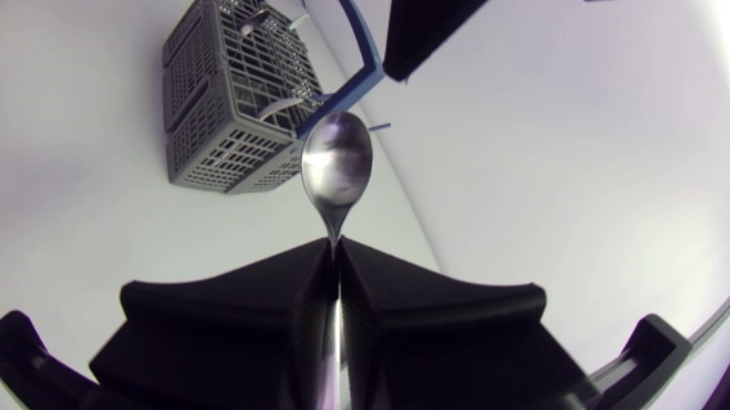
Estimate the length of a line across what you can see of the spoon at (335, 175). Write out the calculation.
Physical size ≈ 2.6 cm
Edges: (301, 156), (364, 191)
Apparent size = √((364 − 301)² + (191 − 156)²) = 72 px
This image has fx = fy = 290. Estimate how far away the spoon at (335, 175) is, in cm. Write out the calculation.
Depth = focal length × physical size / apparent size = 290 × 2.6 / 72 = 10.5 cm
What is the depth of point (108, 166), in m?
0.20
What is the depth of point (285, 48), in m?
0.32
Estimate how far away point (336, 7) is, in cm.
88.4
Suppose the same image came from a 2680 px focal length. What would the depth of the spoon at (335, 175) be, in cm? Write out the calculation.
Depth = focal length × physical size / apparent size = 2680 × 2.6 / 72 = 96.8 cm
